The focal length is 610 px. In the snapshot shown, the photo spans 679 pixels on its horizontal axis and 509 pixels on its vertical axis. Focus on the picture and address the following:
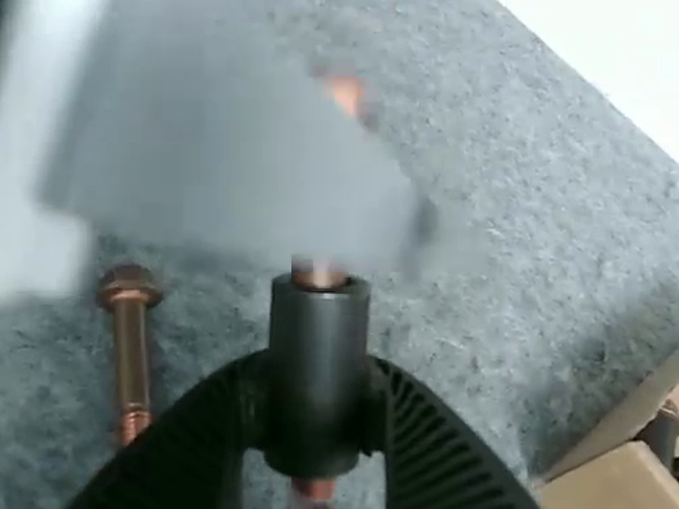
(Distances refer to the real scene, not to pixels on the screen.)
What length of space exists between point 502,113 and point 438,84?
42 millimetres

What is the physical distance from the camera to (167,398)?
0.182 m

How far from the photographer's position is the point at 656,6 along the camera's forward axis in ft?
1.209

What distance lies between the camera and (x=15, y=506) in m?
0.153

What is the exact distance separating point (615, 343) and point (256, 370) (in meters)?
0.209

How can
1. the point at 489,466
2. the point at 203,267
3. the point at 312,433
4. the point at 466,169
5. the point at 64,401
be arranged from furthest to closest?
the point at 466,169, the point at 203,267, the point at 64,401, the point at 312,433, the point at 489,466

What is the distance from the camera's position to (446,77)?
1.136 ft

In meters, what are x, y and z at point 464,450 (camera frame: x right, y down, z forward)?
(0.020, 0.031, 0.096)

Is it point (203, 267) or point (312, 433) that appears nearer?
point (312, 433)

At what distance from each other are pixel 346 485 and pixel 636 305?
184 mm

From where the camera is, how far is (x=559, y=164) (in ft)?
1.118

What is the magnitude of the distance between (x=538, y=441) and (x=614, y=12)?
0.294m

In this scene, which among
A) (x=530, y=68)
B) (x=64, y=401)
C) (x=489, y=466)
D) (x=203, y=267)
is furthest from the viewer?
(x=530, y=68)

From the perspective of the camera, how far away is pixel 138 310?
0.187m

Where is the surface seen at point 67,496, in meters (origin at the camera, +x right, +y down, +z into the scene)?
(-0.070, 0.062, 0.159)

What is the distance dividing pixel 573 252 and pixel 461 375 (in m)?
0.111

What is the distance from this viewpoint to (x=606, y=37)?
0.395 meters

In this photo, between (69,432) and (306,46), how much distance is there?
0.216m

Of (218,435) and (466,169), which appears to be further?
(466,169)

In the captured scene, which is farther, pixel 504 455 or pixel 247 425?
pixel 504 455

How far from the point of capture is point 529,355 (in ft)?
0.809

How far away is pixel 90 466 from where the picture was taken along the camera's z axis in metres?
0.164

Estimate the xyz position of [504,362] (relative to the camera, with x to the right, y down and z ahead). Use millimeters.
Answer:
(65, 42, 239)
